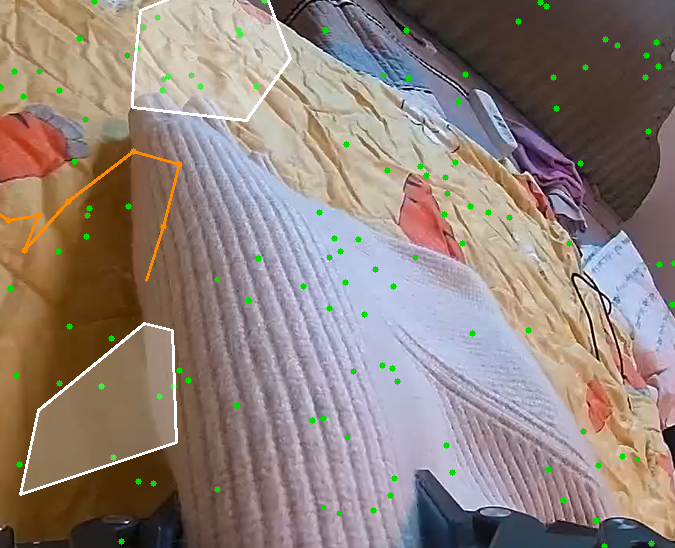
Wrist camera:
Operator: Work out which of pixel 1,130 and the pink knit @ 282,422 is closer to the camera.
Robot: pink knit @ 282,422
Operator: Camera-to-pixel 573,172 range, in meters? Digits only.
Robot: 1.181
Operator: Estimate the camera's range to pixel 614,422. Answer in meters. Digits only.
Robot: 0.544
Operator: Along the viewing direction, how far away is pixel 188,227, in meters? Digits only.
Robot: 0.170
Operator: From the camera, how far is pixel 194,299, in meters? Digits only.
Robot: 0.150
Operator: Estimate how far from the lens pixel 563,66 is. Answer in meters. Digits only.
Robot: 1.532
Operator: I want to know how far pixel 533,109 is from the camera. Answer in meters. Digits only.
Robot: 1.646
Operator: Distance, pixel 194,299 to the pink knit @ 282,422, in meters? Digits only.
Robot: 0.044
